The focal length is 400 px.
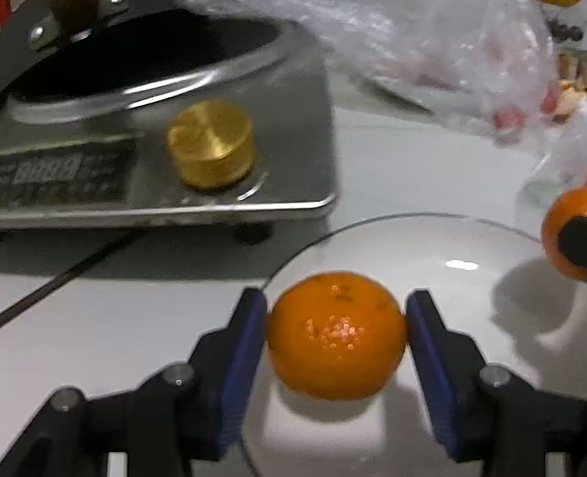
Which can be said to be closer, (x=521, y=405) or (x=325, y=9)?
(x=521, y=405)

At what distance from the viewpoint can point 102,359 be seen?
0.603 ft

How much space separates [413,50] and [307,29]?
10.3cm

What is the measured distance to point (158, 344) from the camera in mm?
191

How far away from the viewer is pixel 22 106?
23.2 cm

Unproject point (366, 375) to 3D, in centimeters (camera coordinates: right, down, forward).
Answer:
(2.0, 3.9, 10.6)

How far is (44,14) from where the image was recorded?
0.864 feet

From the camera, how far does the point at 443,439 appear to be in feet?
0.241

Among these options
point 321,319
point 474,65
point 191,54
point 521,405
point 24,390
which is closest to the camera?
point 521,405

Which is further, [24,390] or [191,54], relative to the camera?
[191,54]

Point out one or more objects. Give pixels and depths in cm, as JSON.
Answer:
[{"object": "steel induction cooker", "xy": [130, 147], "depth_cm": 19.7}, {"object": "mandarin", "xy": [336, 340], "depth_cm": 10.6}, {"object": "thin dark stick", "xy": [34, 295], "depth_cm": 21.5}]

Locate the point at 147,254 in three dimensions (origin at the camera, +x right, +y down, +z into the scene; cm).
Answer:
(-9.4, 1.1, 24.2)

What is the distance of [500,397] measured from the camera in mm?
68

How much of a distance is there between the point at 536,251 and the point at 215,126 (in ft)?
0.561

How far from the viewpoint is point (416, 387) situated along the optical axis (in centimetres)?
15.6

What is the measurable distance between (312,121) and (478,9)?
22.2 cm

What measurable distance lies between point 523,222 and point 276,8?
0.277 meters

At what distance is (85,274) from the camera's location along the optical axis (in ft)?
0.755
